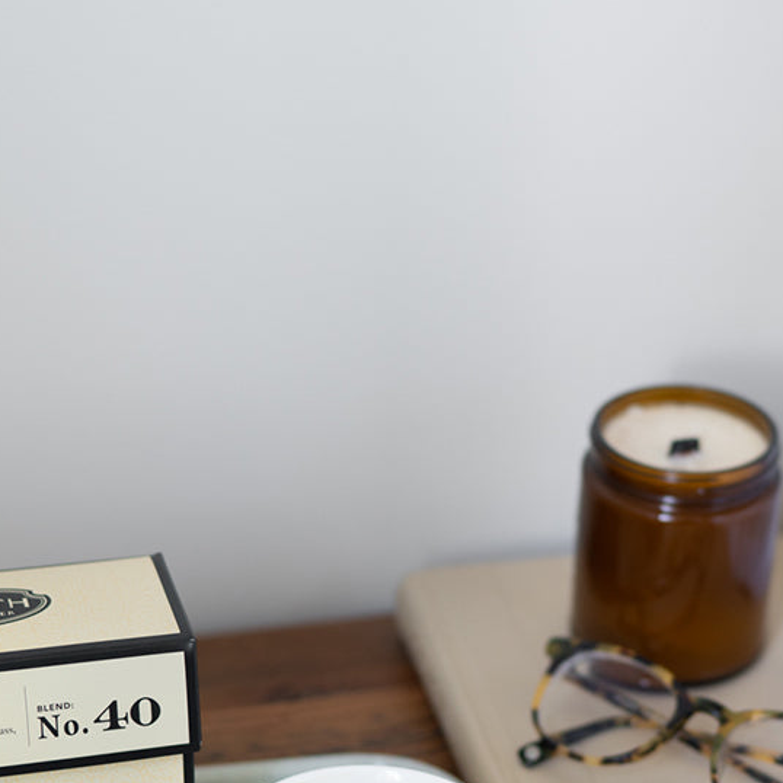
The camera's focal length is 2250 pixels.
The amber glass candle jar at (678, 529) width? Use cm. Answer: 7.6 centimeters
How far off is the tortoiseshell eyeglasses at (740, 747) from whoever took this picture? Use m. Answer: 0.859 meters
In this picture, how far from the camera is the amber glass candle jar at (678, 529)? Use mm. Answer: 856 millimeters
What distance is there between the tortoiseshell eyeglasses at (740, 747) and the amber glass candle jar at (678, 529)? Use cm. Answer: 8.7 centimeters
